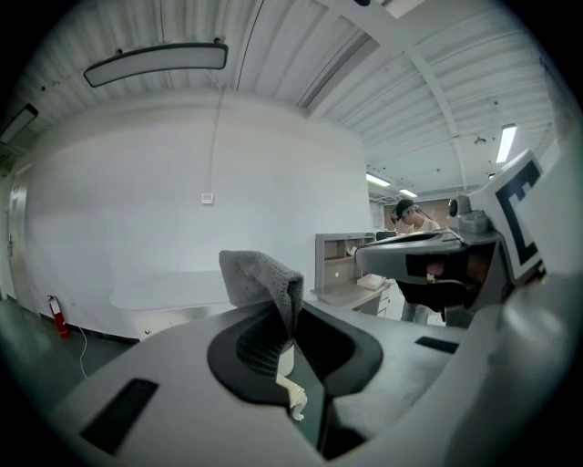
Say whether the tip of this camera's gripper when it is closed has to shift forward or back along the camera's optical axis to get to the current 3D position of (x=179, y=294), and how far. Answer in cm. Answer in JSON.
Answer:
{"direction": "forward", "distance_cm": 45.7}

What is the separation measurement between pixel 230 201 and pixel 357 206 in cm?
156.6

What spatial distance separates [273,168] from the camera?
1.268 meters

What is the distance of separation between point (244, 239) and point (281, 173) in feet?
2.406

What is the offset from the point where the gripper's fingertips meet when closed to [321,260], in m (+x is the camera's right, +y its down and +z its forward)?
(0.300, 0.217, 1.264)

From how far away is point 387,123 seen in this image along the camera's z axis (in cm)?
158.8

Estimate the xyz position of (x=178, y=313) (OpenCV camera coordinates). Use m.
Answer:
(-0.621, 0.437, 0.568)

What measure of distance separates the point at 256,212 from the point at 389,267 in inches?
46.26

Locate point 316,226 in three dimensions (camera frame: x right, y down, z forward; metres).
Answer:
(0.273, -0.079, 1.454)

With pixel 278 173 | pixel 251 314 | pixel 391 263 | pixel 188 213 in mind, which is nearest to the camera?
pixel 251 314

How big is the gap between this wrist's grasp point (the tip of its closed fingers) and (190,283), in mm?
914

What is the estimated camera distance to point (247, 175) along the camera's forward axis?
1.161m

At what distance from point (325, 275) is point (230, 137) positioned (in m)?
1.728

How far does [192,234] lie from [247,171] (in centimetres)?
72.7

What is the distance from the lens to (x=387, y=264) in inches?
4.31

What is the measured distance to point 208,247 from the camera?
1.017 metres

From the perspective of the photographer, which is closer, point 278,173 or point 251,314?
point 251,314

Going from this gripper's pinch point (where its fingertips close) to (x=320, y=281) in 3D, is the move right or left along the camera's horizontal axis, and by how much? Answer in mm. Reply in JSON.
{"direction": "right", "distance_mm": 298}

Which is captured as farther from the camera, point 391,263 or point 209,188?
point 209,188

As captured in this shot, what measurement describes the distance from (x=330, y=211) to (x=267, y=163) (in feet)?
2.795

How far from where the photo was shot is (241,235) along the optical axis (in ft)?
3.724

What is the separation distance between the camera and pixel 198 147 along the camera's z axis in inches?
38.27

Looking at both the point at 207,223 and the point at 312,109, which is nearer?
the point at 207,223

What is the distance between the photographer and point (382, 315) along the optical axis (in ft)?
4.560

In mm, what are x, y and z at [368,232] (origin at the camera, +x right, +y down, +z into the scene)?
(1117, -28, 1833)

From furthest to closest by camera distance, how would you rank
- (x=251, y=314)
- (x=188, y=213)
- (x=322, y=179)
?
(x=322, y=179) → (x=188, y=213) → (x=251, y=314)

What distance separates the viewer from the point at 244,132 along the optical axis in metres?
1.150
